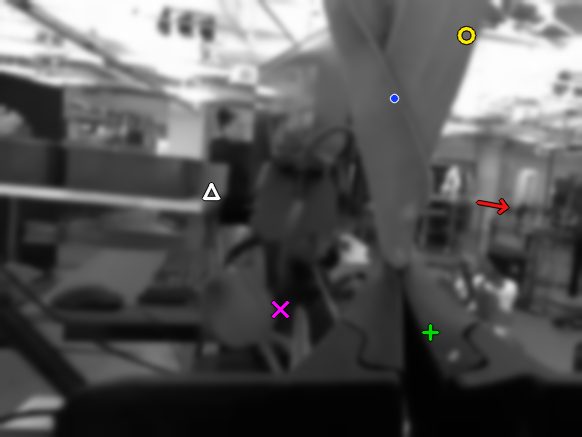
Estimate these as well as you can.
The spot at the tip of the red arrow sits 446 cm from the camera.
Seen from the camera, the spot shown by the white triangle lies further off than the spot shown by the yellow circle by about 222 cm.
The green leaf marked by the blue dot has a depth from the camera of 10 cm.
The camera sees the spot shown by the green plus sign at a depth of 7 cm.
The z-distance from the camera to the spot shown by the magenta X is 36 cm.
